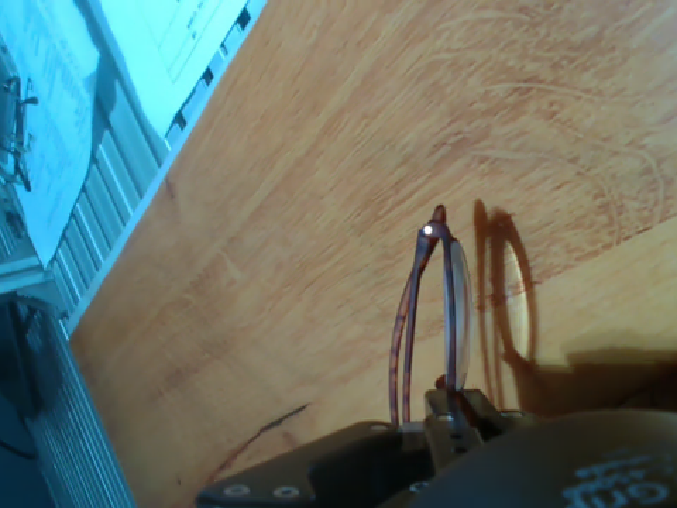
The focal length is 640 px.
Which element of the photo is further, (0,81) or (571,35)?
(0,81)

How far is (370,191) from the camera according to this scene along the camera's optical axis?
27.0 cm

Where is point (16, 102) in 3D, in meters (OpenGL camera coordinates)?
(-0.296, 0.139, -0.594)

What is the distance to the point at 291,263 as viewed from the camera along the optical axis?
327mm

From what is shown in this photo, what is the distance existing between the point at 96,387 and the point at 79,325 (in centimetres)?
6.4

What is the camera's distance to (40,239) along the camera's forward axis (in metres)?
0.646

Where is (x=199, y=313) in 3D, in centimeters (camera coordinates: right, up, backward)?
(-9.2, -4.0, -42.2)

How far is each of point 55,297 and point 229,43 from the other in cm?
43.6

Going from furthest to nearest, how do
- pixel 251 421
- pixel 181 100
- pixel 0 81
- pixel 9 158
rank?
pixel 9 158 → pixel 0 81 → pixel 251 421 → pixel 181 100

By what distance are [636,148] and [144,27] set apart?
0.300 meters

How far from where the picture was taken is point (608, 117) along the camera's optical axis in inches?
7.32

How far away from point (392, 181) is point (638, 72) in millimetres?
104

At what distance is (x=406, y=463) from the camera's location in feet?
0.472

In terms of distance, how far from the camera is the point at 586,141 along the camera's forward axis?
0.633ft

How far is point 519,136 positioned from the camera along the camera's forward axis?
0.209m

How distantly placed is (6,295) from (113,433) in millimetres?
176

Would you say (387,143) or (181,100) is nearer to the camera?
(387,143)

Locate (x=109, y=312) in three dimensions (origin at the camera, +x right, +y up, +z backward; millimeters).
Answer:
(-196, -50, -549)

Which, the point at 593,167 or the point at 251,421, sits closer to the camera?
the point at 593,167

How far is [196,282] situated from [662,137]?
0.302 meters

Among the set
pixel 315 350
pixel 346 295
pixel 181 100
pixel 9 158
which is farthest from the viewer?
pixel 9 158

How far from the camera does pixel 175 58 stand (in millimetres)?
362

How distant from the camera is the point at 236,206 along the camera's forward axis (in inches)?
13.89
